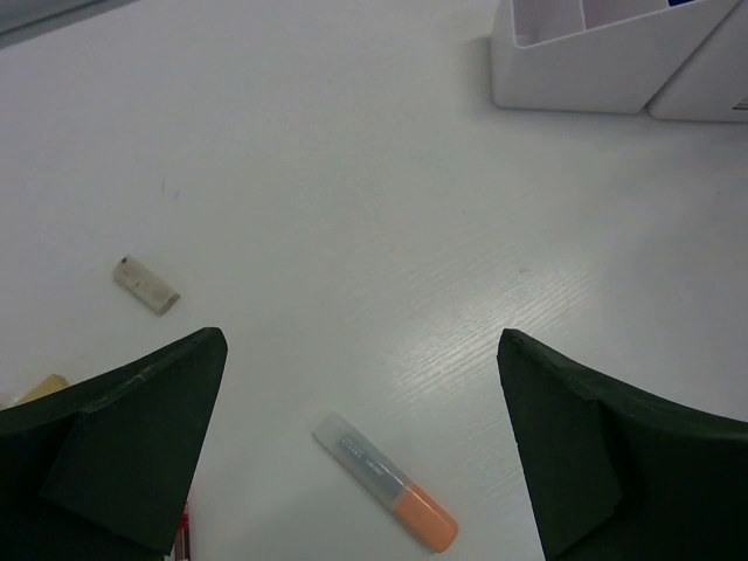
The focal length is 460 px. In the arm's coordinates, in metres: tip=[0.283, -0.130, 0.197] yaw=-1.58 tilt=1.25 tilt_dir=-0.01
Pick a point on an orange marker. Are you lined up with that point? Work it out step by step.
Orange marker: pixel (386, 482)
Spot straight below the gripper: (365, 405)
Error right in the image ~ 0.014 m
Error up in the image ~ -0.053 m
Image right, in the arm's axes = (cos(yaw), sin(yaw)) = (cos(-1.58), sin(-1.58)) = (-0.009, -1.000)
Image up, in the arm's axes = (-sin(yaw), cos(yaw)) = (1.000, -0.009)
Move = error right * image right + error up * image up = 0.014 * (-0.009, -1.000) + (-0.053) * (1.000, -0.009) = (-0.053, -0.014) m
New position = tip + move = (0.283, -0.130) + (-0.053, -0.014) = (0.230, -0.144) m
Distance to move = sqrt((-0.053)**2 + (-0.014)**2) = 0.055 m
Lined up (within 0.02 m)? 0.055 >= 0.02, so no
